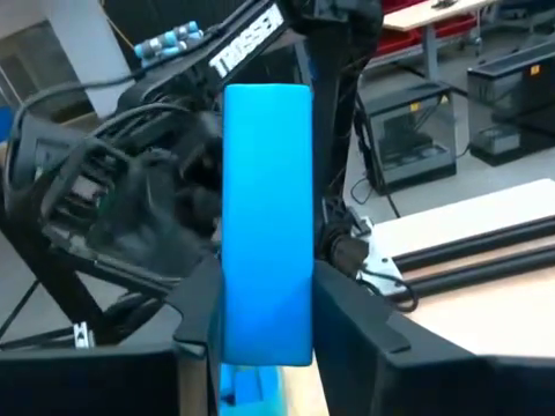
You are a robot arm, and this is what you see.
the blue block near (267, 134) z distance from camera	10 centimeters
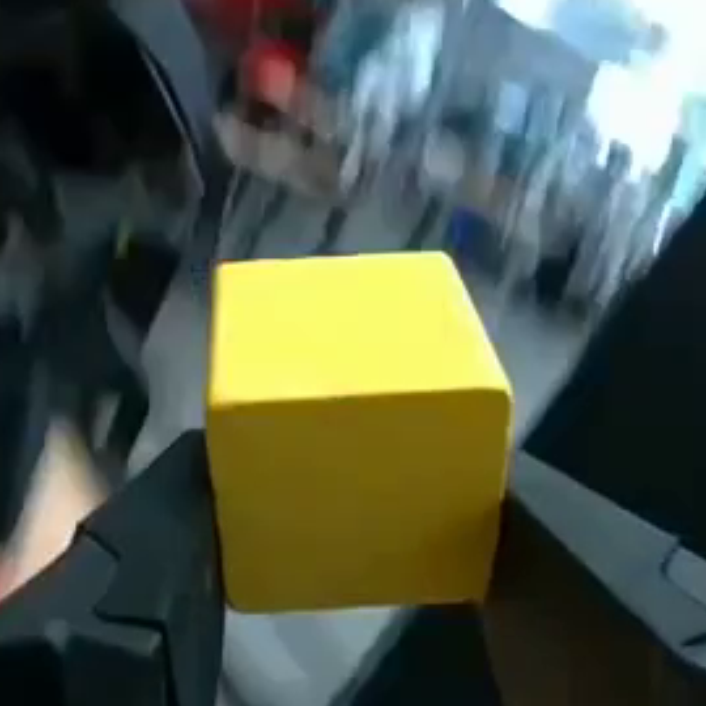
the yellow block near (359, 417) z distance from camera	9 centimeters
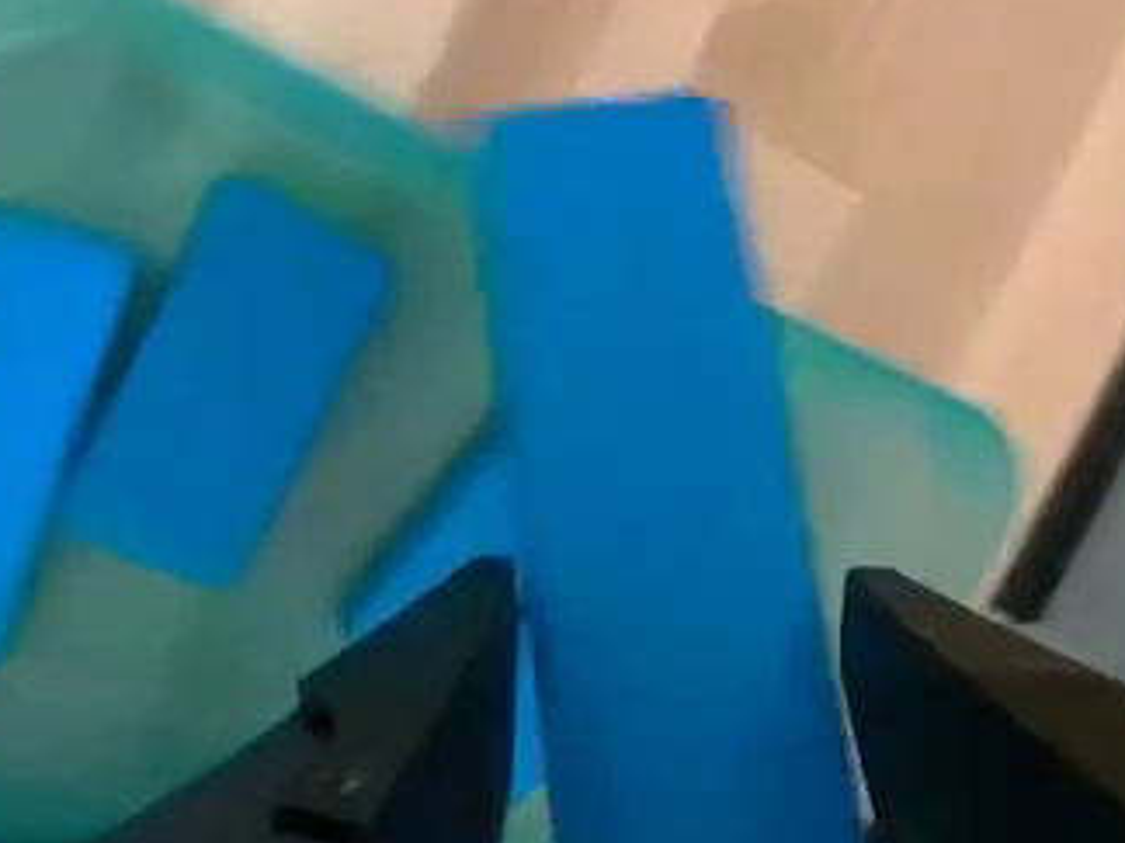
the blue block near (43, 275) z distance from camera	17 centimeters
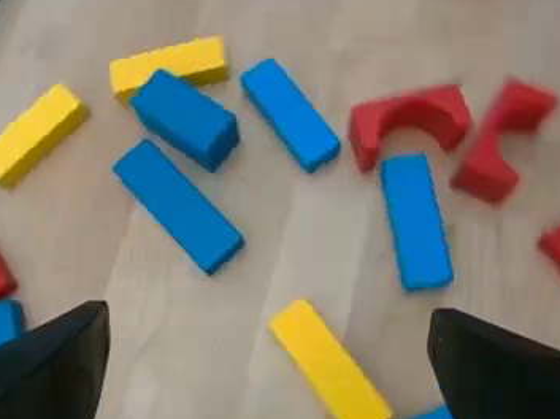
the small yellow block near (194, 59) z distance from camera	33 centimeters
